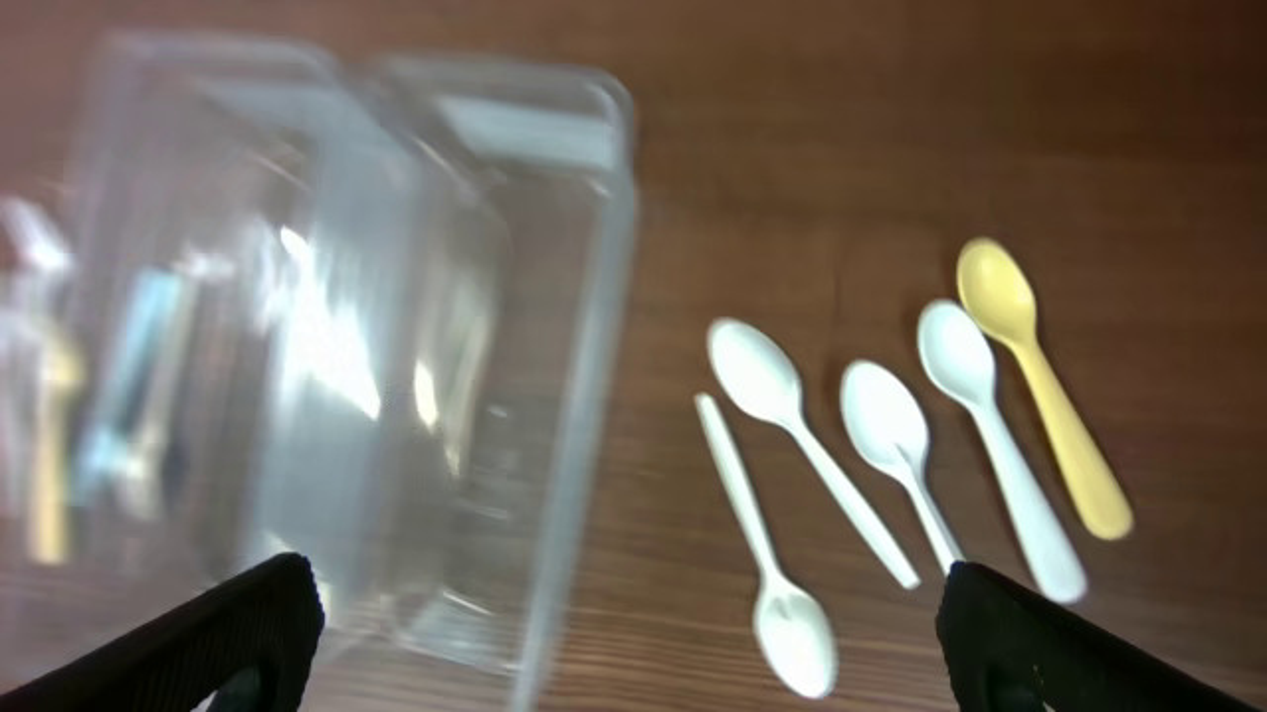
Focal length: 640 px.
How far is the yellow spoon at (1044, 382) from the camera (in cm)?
31.7
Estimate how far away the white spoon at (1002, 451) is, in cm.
31.8
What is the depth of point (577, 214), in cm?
37.3
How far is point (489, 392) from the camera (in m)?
0.373
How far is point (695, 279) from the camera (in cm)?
36.1
